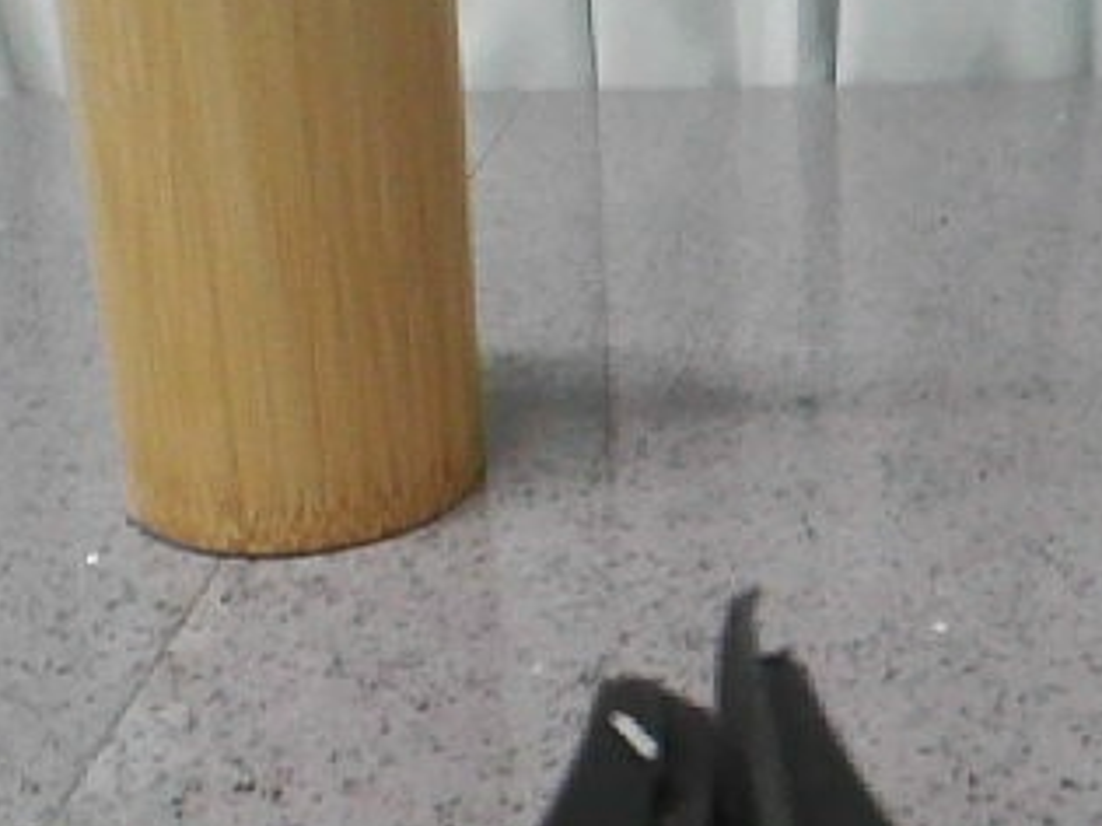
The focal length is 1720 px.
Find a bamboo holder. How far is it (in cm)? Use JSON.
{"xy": [260, 40], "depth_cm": 32.7}
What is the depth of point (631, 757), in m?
0.099
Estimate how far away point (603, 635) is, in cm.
33.0
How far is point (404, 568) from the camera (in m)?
0.358
